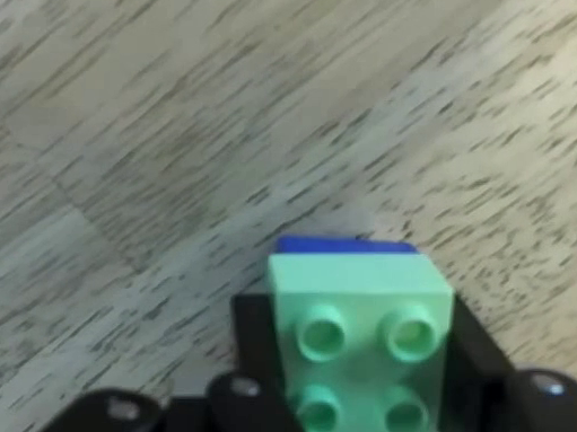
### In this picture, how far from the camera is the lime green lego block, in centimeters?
Its depth is about 15.2 cm.

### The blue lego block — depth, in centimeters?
I'd say 18.2 cm.

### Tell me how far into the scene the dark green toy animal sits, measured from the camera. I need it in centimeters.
I'd need a view that shows the dark green toy animal, and this one doesn't.

